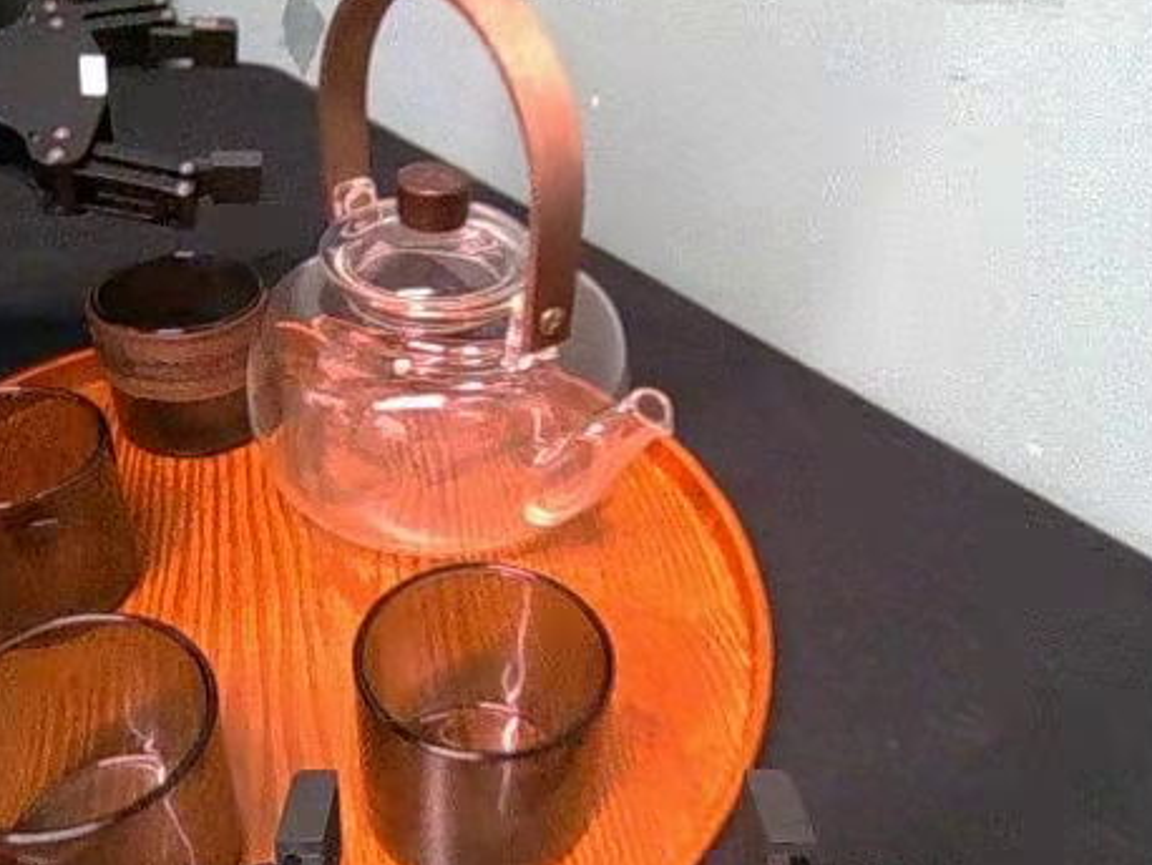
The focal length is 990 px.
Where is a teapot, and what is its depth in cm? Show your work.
Position in the image: (441, 411)
Endpoints: (335, 18), (502, 545)
Span in the image = √((502 - 335)² + (545 - 18)²) = 553 px
Real span ≈ 18.5 cm
Distance = focal length · real span / span in the image = 990 · 18.5 / 553 = 33.1 cm
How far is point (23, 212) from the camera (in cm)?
58.9
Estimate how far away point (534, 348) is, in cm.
31.0
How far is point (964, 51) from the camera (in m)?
0.383
